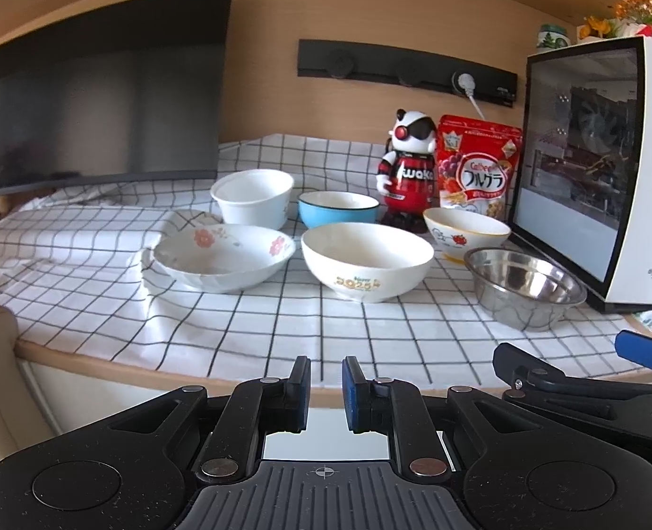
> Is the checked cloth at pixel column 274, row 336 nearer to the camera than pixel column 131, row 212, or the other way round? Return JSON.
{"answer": "checked cloth at pixel column 274, row 336"}
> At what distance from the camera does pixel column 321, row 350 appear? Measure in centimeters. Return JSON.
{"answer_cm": 33.1}
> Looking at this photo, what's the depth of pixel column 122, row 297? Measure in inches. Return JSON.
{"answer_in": 15.1}
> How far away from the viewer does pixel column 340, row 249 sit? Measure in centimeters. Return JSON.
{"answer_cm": 48.4}
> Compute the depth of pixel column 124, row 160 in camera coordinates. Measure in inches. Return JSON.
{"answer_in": 24.5}
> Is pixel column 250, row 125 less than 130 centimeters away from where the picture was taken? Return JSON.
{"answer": true}
